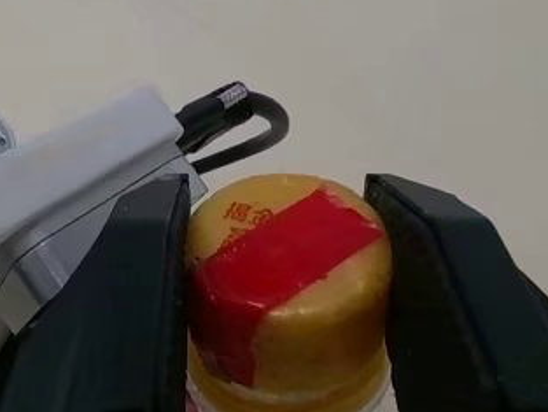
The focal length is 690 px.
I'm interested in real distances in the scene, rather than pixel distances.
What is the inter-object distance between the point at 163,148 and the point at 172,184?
0.053 m

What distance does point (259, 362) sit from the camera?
0.082 meters

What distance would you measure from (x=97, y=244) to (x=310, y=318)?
2.5 centimetres

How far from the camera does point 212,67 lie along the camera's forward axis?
494 millimetres

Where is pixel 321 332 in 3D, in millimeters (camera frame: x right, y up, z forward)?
(5, -14, 79)

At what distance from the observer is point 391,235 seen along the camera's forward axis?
8.8 cm

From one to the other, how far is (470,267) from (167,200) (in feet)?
0.114

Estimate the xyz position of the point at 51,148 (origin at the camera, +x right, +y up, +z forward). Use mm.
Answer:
(-45, 12, 137)

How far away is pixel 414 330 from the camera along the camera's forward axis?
3.18 inches

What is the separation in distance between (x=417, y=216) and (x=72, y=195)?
0.076 meters

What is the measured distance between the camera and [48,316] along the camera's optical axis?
2.59 inches

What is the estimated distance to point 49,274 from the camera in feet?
0.425

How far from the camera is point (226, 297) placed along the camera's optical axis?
7.8cm

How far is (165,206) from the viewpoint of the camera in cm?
8.2

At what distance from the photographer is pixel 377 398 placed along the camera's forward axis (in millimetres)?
96

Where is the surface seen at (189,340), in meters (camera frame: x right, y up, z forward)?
(-0.011, -0.017, 0.087)

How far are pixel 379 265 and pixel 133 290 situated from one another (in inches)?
1.19

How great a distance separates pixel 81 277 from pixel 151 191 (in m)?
0.020
